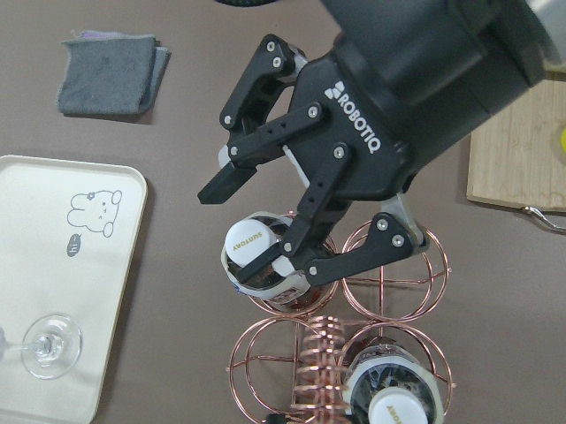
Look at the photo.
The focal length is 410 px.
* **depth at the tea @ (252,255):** 26.3 centimeters.
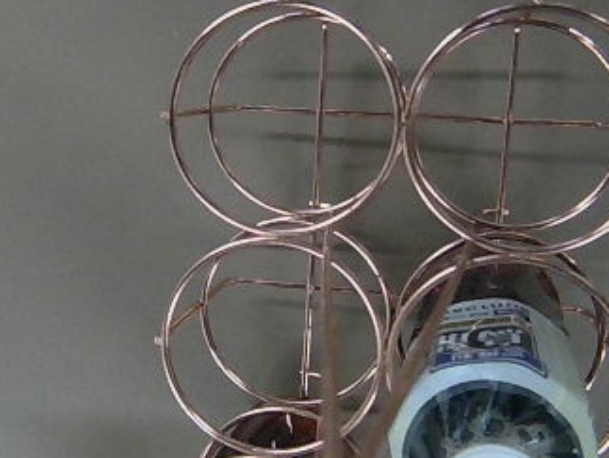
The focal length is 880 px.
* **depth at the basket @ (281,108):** 47.0 centimeters.
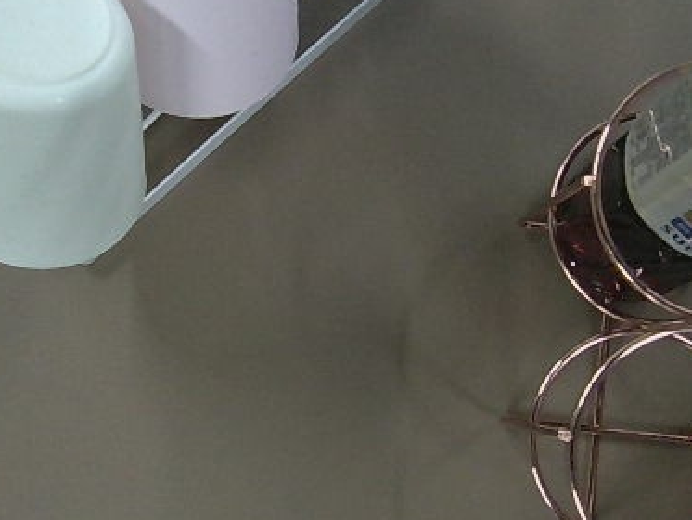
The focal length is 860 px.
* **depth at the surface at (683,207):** 28.0 centimeters.
